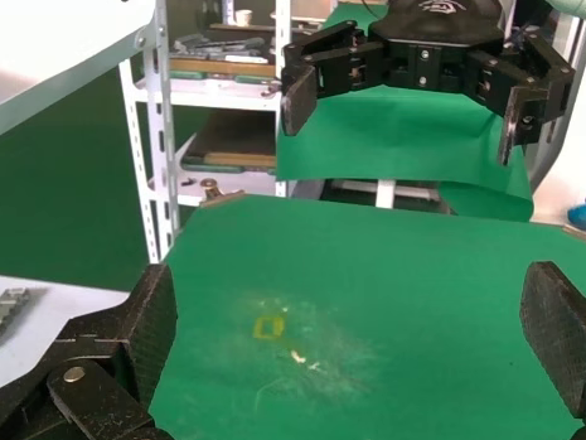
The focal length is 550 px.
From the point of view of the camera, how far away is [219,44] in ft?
6.559

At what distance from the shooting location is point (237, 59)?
6.063ft

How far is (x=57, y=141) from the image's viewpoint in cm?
306.9

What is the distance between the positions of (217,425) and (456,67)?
1.185 ft

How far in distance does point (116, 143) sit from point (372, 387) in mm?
2822

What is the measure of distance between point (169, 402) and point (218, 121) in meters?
1.904

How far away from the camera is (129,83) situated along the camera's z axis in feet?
5.702

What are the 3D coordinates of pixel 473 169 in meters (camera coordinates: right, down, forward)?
(0.497, -0.138, 1.505)

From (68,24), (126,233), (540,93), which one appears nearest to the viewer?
(540,93)

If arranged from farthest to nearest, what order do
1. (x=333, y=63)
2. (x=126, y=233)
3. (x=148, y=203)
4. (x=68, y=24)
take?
(x=126, y=233) → (x=148, y=203) → (x=68, y=24) → (x=333, y=63)

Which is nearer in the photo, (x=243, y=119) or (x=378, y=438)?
(x=378, y=438)

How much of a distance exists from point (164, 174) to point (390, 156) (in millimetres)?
914

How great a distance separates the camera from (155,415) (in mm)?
496

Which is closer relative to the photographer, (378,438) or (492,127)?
(378,438)

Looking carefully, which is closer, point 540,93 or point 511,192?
point 540,93

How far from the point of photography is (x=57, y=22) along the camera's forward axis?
0.591 m

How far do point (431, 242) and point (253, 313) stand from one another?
0.288 metres

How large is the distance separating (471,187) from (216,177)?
3.062 feet

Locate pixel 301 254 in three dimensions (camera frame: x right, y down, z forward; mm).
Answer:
(12, 46, 729)

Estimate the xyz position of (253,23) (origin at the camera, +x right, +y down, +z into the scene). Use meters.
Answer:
(-0.174, -0.882, 2.505)

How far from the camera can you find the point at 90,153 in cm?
296.8

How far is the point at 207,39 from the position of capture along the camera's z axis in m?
2.064

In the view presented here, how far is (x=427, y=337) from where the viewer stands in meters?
0.601
